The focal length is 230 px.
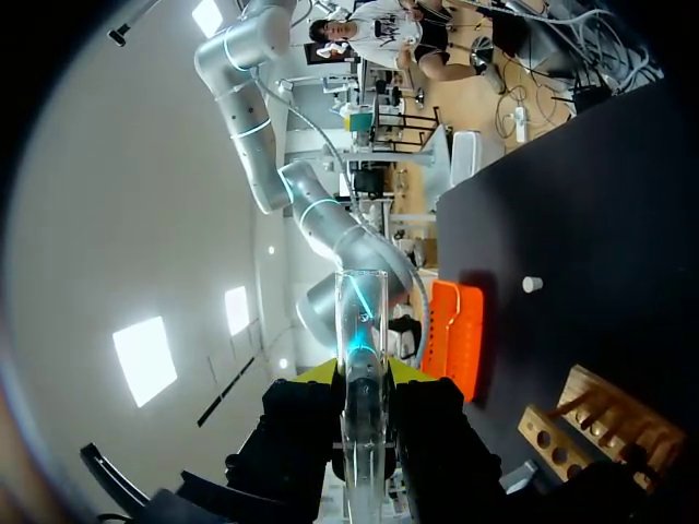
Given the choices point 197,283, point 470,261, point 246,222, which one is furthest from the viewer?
point 246,222

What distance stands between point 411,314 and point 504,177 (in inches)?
129.24

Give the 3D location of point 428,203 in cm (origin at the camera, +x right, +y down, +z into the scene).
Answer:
(76.5, -78.7, 245.9)

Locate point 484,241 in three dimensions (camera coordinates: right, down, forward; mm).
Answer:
(246, -63, 414)

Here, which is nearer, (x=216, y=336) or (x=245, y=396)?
(x=216, y=336)

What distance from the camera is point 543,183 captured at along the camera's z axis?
22.9 centimetres

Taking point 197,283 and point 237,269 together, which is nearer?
point 197,283

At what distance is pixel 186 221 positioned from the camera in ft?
5.980

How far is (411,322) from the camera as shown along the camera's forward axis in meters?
2.283

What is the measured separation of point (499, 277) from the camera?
36.7cm

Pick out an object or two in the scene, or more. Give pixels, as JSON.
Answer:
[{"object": "tube", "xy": [360, 329]}]

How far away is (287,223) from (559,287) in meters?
5.527

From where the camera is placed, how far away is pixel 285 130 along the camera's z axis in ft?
16.373

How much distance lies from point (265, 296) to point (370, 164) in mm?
3062

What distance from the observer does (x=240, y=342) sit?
9.586 ft

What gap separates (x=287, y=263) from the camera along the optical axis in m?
5.244

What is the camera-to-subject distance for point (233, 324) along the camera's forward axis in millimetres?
2658

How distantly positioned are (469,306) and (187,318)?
2.397m
